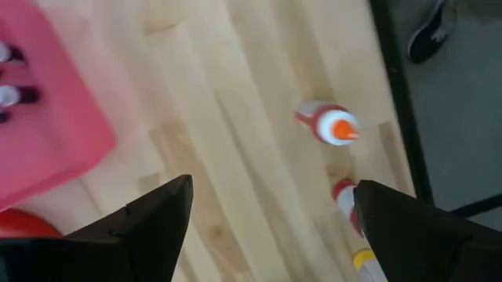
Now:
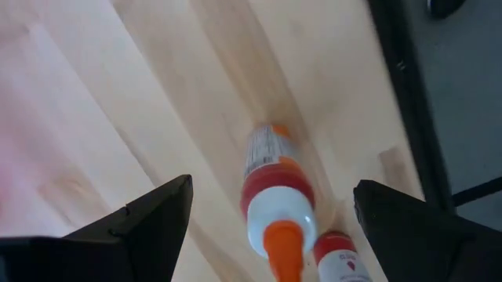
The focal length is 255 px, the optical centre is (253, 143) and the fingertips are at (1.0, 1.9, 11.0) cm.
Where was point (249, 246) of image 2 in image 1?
[289, 185]
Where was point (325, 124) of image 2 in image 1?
[348, 102]
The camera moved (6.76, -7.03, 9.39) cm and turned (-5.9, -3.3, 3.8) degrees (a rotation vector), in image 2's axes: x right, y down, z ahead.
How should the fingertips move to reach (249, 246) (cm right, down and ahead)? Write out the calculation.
In image 1: (289, 185)
Lens distortion: small
Corrected for the turn = (289, 185) rotated by (5.9, 3.3, -3.8) degrees = (305, 156)
Disparity in y = 156 - 246 = -90 px
Pixels from centre = 156 - 143 = 13 px
Depth = (focal length * move down - pixels from centre * move ahead) / disparity = (255 * (-7.03) - 13 * 9.39) / (-90) = (-1792.65 - 122.07) / (-90) = -1914.72 / (-90) = 21.3 cm
Right of the camera = (x - centre x) * depth / focal length = (249 - 253) * 21.3 / 255 = -0.3 cm
Down from the camera = (y - centre y) * depth / focal length = (246 - 143) * 21.3 / 255 = 8.6 cm
Offset = (right, down, depth) - fingertips = (-0.3, 8.6, 21.3) - (1.0, 1.9, 11.0) = (-1.3, 6.7, 10.3) cm
Would closing now pinch that exact spot? no
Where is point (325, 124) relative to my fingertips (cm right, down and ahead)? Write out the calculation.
In image 1: (348, 102)
Lens distortion: small
Corrected for the turn = (348, 102) rotated by (5.9, 3.3, -3.8) degrees = (364, 66)
Disparity in y = 66 - 124 = -58 px
Pixels from centre = 66 - 143 = -77 px
Depth = (focal length * move down - pixels from centre * move ahead) / disparity = (255 * (-7.03) - (-77) * 9.39) / (-58) = (-1792.65 - (-723.03)) / (-58) = -1069.62 / (-58) = 18.4 cm
Right of the camera = (x - centre x) * depth / focal length = (325 - 253) * 18.4 / 255 = 5.2 cm
Down from the camera = (y - centre y) * depth / focal length = (124 - 143) * 18.4 / 255 = -1.4 cm
Offset = (right, down, depth) - fingertips = (5.2, -1.4, 18.4) - (1.0, 1.9, 11.0) = (4.2, -3.3, 7.4) cm
Would closing now pinch that exact spot? no
